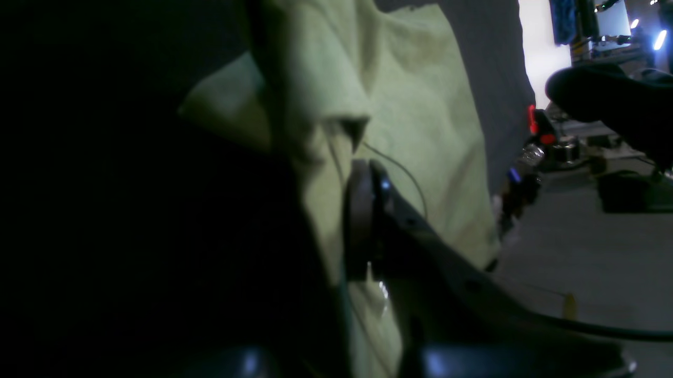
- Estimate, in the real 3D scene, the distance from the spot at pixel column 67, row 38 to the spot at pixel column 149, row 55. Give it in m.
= 0.02
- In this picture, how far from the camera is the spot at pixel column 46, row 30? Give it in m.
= 0.08
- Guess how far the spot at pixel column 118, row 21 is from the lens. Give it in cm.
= 9
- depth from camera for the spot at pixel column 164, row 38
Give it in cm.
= 10
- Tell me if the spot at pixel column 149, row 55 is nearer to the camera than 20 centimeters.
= Yes
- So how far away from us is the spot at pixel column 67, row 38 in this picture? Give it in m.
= 0.08
